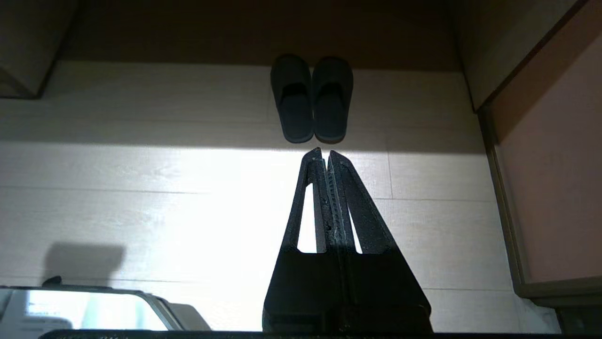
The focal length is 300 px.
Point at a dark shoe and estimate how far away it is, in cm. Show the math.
Pixel: (289, 76)
Endpoints: (275, 99), (309, 98)
Size in the image = √((309 − 275)² + (99 − 98)²) = 34 px
Real size ≈ 9.0 cm
Depth = focal length × real size / size in the image = 300 × 9.0 / 34 = 79.4 cm
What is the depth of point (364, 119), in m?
0.798
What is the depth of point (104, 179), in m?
0.722
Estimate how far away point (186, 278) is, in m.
0.638
